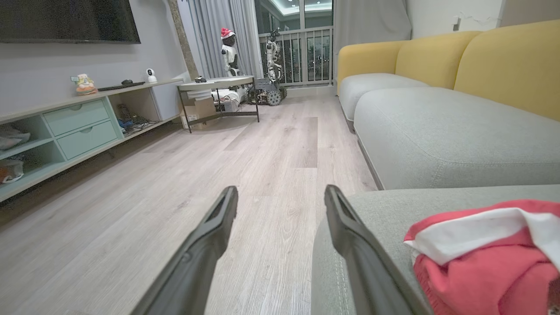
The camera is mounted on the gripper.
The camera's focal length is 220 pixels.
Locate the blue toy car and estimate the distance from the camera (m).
Not in this picture
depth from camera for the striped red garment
0.19 metres
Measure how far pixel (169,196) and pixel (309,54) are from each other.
3.40 metres
